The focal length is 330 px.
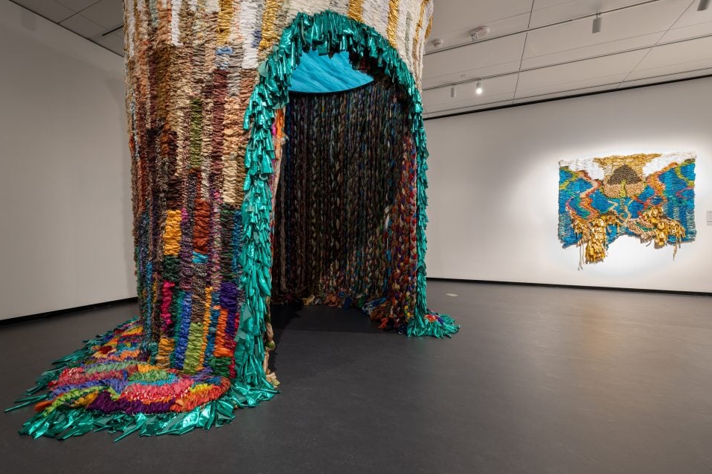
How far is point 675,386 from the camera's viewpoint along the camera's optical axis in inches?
57.8

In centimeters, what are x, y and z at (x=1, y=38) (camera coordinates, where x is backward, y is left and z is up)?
(-239, 255, 143)

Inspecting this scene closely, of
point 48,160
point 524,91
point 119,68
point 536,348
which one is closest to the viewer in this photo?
point 536,348

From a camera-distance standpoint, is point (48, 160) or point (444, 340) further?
point (48, 160)

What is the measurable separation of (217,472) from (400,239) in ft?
5.37

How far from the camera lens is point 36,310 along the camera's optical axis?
253 cm

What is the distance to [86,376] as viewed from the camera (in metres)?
1.33

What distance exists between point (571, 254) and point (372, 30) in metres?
3.87

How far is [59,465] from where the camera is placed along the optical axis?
3.14 ft

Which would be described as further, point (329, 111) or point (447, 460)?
point (329, 111)

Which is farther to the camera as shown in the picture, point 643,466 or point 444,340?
point 444,340

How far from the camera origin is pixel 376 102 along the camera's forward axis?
264cm

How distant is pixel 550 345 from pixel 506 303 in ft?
4.27

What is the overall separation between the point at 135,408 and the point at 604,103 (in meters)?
5.29

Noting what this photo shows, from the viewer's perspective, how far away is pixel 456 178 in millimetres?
4831

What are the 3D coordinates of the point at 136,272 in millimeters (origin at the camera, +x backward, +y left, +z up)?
(-1687, 1124, -183)

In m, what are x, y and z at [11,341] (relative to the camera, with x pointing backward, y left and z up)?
(-2.03, 2.12, -0.64)

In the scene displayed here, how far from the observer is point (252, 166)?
133cm

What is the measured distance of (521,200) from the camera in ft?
14.6

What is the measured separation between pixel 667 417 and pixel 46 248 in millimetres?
3876

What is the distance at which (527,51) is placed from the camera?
314 centimetres

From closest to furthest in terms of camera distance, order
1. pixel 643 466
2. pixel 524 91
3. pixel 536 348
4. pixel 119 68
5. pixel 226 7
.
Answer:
pixel 643 466 → pixel 226 7 → pixel 536 348 → pixel 119 68 → pixel 524 91

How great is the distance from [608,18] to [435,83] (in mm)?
1592
